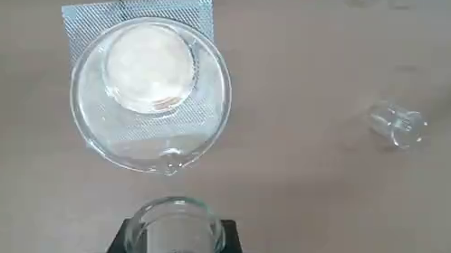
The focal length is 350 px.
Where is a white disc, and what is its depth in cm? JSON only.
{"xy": [149, 66], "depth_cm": 30.6}
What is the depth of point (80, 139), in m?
0.46
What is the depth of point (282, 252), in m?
0.56
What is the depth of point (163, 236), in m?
0.14
